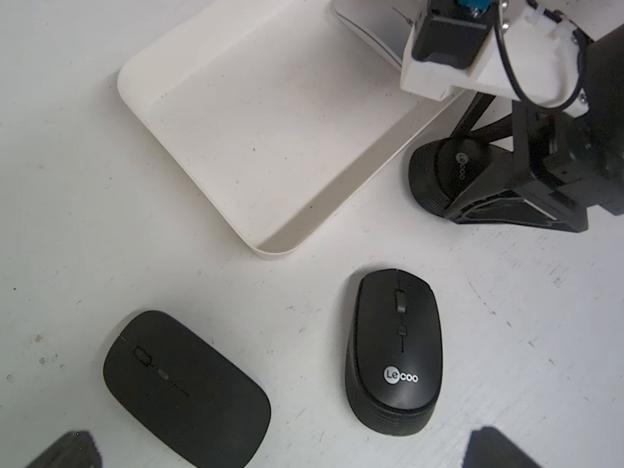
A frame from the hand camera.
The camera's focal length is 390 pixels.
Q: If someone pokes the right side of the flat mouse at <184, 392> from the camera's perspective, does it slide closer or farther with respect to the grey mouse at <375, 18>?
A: Farther
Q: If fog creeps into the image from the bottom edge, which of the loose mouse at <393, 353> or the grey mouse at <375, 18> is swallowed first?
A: The loose mouse
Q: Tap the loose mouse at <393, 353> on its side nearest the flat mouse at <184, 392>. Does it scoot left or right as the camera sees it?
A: Right
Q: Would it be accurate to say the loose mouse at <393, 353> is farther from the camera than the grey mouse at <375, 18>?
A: No
